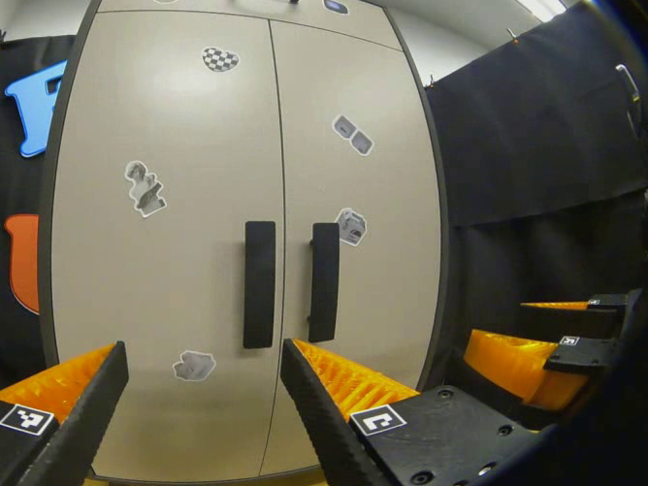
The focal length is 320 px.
> Compare the depth of point (177, 143) and point (373, 123). Which is farther? Return JSON.
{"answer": "point (373, 123)"}
> Say which is more distant from the camera: point (183, 420) or point (453, 105). Return JSON.
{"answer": "point (453, 105)"}
> How far away from the viewer does point (238, 160) sit in centimeters? Return JSON.
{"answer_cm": 29.4}
> does point (127, 82) sit further than 50 cm away from the lens
Return JSON.
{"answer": false}
> i need the depth for point (6, 141)
In centimeters, please. Return JSON.
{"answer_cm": 39.6}
> Roughly how far is point (127, 82) from point (177, 143) in the actual scene in centimeters? Return JSON.
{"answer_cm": 10.0}
